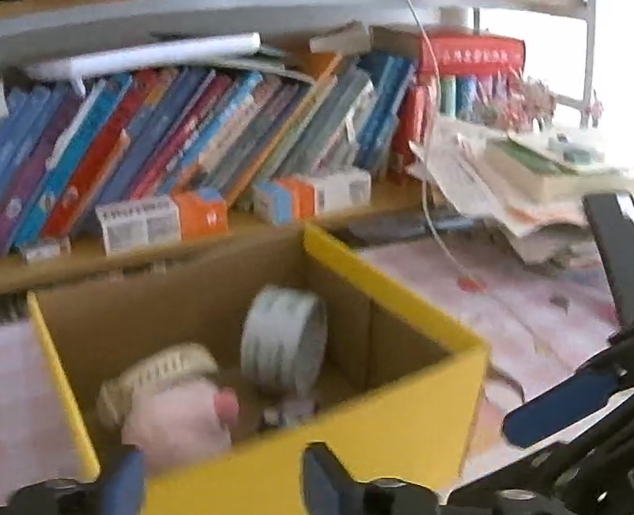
Please tell me the depth of the spot at (582, 35) as seen from the camera. Roughly is fine.
around 820 millimetres
Camera distance of the spot at (170, 499)? Roughly is fine.
around 247 millimetres
i need the depth for the spot at (67, 5)
Roughly is fine.
around 495 millimetres
The spot at (515, 196) — depth? Roughly is fine.
around 664 millimetres
Hey, which is nearer the camera, the spot at (144, 49) or the spot at (120, 166)?
the spot at (144, 49)
how far away is the spot at (326, 259) from the camera in this shot
Roughly is fine.
around 479 millimetres
